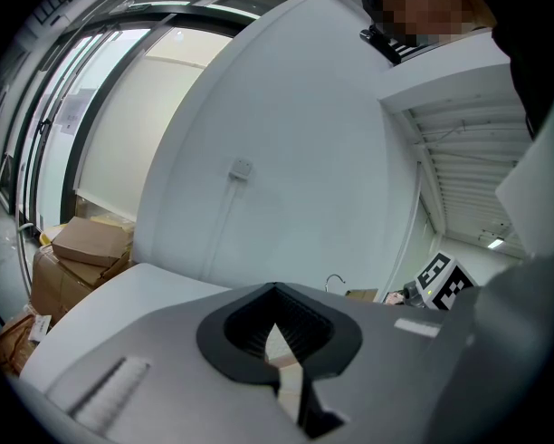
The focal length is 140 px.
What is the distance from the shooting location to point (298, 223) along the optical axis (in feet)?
2.367

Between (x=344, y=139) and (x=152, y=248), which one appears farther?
(x=344, y=139)

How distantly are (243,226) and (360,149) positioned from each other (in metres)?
0.929

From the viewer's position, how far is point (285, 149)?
0.625 m

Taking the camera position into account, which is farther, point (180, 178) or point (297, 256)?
point (297, 256)

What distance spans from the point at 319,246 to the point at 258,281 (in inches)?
15.94

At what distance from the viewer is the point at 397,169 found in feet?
3.420

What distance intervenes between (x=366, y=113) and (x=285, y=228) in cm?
109.6

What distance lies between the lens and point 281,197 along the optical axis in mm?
663

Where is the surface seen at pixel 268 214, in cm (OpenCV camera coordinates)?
(-4.2, -3.7, 65.7)

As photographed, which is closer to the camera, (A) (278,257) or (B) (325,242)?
(A) (278,257)

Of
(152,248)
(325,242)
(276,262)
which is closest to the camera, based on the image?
(152,248)

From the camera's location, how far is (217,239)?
59.3cm

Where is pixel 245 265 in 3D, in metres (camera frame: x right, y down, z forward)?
(-0.156, 0.221, 0.662)

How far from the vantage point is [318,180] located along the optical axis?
718 mm

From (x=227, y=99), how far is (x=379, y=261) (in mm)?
1707

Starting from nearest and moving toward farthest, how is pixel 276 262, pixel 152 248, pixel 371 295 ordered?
pixel 152 248
pixel 276 262
pixel 371 295

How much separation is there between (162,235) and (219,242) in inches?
10.33

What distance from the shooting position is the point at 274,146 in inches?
23.76

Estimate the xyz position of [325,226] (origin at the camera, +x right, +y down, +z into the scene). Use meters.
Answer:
(0.289, 0.025, 0.792)

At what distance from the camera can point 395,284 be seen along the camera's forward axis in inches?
64.41

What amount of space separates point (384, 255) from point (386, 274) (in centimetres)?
33.9

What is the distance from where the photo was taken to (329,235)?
0.818 meters
